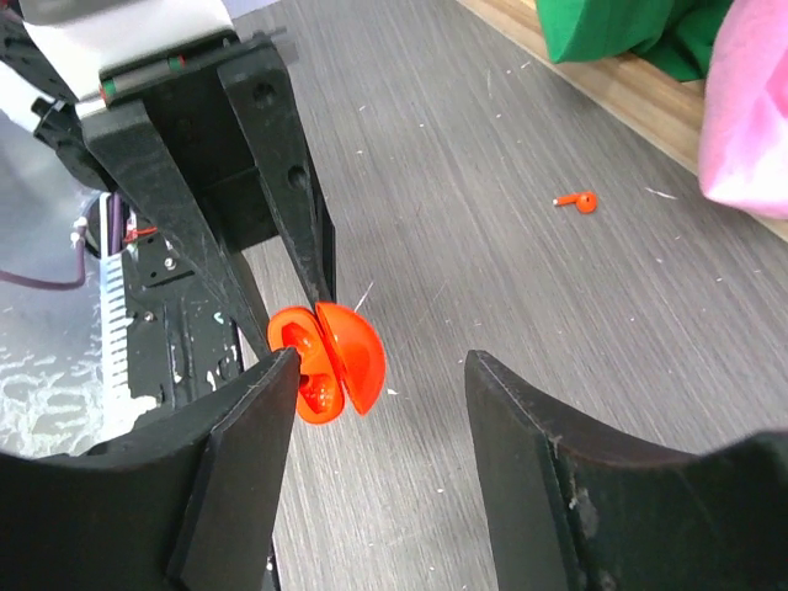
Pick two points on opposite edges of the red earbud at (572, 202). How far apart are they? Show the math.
Real span ≈ 3.3 cm
Edge pixels: (554, 202), (597, 202)
Span in the image = 597 − 554 = 43 px
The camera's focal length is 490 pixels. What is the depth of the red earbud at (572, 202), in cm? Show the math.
Distance from the camera = focal length × real span ÷ span in the image = 490 × 3.3 ÷ 43 = 37.6 cm
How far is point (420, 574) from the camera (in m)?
0.322
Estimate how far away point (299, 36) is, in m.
0.555
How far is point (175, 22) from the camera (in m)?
0.156
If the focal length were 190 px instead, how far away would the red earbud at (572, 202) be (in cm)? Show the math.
Distance from the camera = focal length × real span ÷ span in the image = 190 × 3.3 ÷ 43 = 14.6 cm
